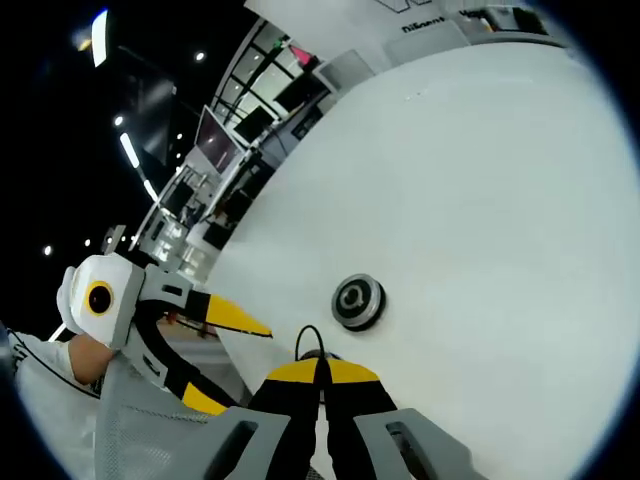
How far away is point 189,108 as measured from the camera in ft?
1.781

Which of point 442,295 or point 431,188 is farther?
point 431,188

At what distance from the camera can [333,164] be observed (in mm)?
369

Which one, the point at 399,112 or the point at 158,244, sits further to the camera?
the point at 158,244

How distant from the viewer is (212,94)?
295.9 cm

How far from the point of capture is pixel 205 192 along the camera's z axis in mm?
4124

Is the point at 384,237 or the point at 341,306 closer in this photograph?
the point at 341,306

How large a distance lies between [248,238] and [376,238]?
1.126 ft

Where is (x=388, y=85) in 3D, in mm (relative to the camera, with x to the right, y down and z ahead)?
(215, -554, 498)

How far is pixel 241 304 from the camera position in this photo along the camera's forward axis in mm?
312

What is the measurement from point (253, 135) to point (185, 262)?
3.538m

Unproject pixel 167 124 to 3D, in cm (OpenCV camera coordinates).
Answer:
(-50.7, -42.8, 44.9)

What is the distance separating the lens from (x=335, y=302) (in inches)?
6.47

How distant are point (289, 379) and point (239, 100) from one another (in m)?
4.819

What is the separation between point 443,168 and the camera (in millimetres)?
183

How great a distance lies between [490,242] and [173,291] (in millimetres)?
245

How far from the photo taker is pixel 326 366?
92 mm

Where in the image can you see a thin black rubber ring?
[306, 327]
